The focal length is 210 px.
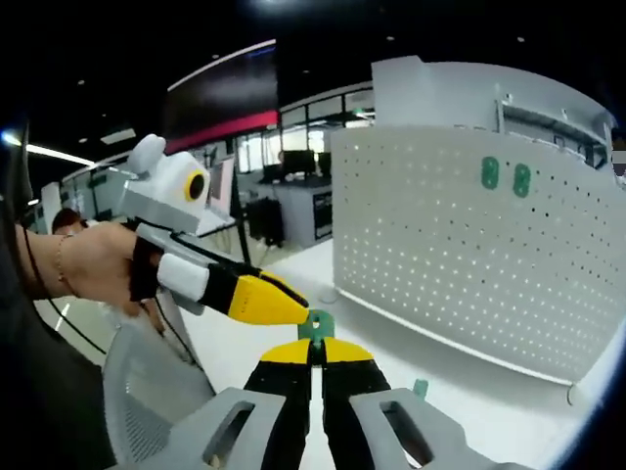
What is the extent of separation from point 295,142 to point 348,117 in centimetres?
156.7

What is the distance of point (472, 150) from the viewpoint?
8.07 inches

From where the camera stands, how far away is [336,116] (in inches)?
140.39

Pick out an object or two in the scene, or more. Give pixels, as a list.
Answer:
- grey mesh chair (147, 392)

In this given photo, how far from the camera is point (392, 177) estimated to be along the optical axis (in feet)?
1.03

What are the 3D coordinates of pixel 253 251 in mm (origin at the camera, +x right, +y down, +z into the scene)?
(-817, 115, 2608)

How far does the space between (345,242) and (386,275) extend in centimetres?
11.3

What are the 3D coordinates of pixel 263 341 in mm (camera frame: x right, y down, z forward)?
(-104, 193, 365)

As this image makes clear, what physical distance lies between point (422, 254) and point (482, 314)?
6.29 inches

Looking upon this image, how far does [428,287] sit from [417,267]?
0.04m

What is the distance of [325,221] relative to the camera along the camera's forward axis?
2762 mm

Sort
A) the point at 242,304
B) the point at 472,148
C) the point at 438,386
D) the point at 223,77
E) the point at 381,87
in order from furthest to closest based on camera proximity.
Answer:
1. the point at 381,87
2. the point at 223,77
3. the point at 438,386
4. the point at 472,148
5. the point at 242,304

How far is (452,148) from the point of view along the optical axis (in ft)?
0.74

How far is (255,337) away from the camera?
374 mm

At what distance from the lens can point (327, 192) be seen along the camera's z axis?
8.551ft

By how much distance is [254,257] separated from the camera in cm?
247.7

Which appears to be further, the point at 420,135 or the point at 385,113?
the point at 385,113

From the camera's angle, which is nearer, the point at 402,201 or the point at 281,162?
the point at 402,201
